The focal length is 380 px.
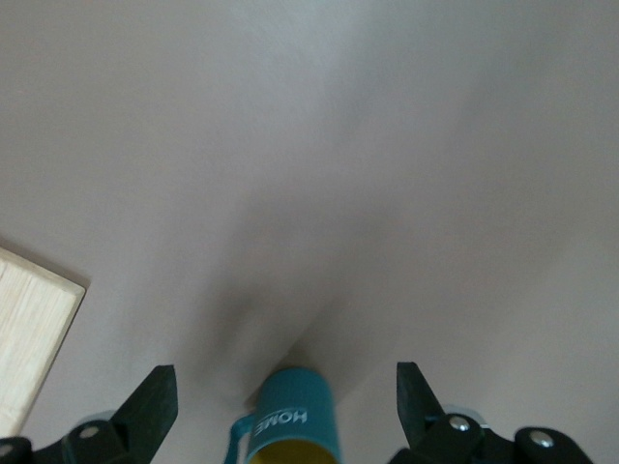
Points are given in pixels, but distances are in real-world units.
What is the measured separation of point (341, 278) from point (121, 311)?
208 millimetres

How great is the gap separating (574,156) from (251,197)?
0.29 m

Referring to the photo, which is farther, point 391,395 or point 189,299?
point 391,395

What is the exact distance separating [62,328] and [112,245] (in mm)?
92

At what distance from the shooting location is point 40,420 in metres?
0.37

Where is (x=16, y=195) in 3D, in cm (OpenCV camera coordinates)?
(-25.4, -3.3, 31.9)

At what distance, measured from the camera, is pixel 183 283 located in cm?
34.4

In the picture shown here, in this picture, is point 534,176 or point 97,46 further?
point 534,176

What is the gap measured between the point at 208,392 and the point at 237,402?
0.100 feet

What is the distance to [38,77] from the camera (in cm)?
29.9

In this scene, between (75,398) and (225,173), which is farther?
(75,398)

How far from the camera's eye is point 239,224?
0.33 metres

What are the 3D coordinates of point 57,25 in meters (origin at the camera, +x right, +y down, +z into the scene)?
(-0.199, -0.163, 0.291)

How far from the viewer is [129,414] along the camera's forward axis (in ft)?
0.37

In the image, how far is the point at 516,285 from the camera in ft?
1.18

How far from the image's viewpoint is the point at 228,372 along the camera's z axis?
14.44 inches

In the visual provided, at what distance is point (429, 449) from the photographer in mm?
91

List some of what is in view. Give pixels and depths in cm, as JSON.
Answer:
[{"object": "cup", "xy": [291, 415], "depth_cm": 29.7}]
